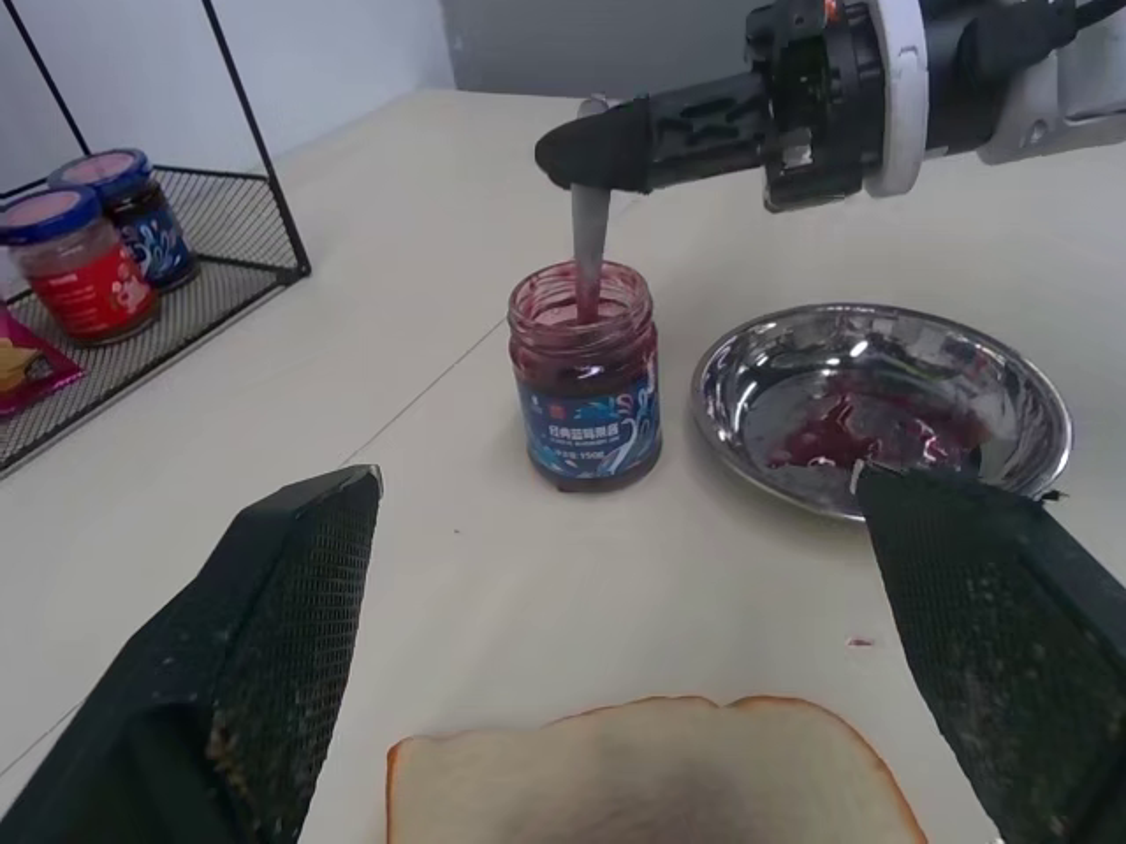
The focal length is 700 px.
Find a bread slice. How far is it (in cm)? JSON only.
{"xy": [657, 772], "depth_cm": 18.7}
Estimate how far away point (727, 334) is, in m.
0.315
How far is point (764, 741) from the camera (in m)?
0.189
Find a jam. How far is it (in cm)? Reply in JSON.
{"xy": [584, 298], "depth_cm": 25.4}
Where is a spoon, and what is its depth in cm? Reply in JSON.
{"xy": [588, 236], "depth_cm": 24.3}
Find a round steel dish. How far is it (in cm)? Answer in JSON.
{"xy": [882, 407], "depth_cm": 29.4}
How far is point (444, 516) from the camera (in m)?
0.282
